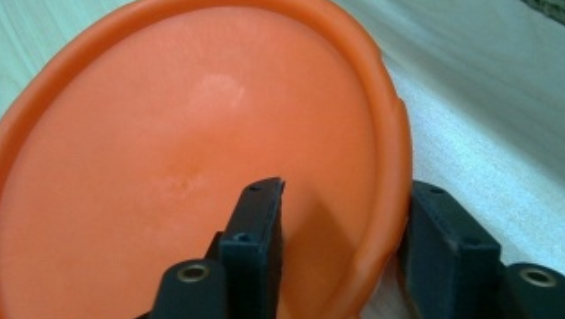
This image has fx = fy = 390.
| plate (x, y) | column 173, row 171 |
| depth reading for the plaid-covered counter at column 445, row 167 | no plaid-covered counter visible |
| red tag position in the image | can't see any red tag |
